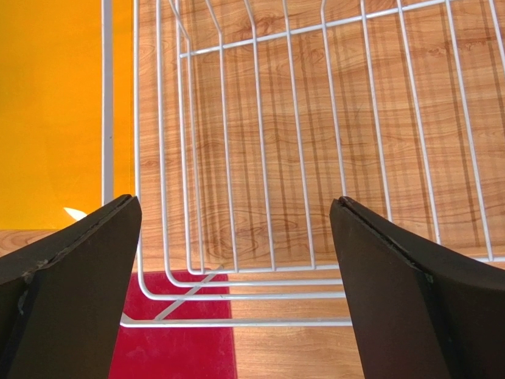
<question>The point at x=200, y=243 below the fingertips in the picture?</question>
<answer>Yes.</answer>
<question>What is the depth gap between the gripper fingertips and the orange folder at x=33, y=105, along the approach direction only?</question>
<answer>It's 9.0 inches.</answer>
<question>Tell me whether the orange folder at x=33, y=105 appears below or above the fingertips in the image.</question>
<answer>The orange folder at x=33, y=105 appears above the fingertips in the image.</answer>
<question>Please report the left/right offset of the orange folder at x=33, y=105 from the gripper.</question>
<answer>Roughly 8.5 inches to the left.</answer>
